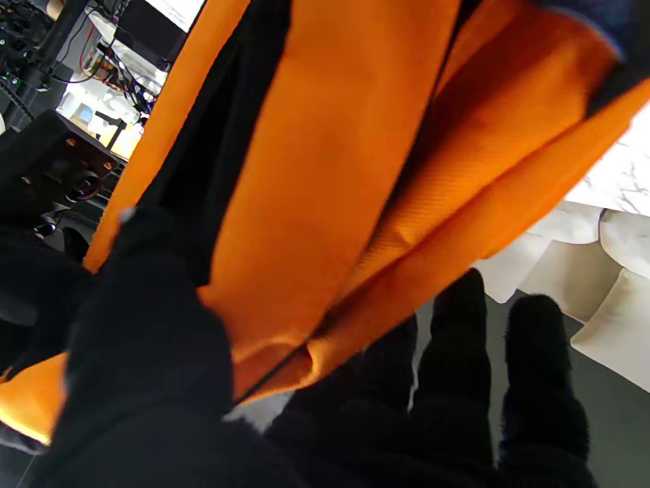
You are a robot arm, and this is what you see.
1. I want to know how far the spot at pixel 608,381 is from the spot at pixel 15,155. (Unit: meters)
Roughly 0.663 meters in a straight line.
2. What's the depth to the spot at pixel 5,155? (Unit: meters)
About 0.185 meters from the camera.
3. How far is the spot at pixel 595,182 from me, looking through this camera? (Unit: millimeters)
Looks like 367 millimeters.
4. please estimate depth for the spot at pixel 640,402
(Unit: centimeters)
The camera is 44.9 centimeters from the spot at pixel 640,402.
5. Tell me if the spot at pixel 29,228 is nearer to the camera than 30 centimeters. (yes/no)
Yes
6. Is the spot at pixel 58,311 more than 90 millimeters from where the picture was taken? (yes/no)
Yes
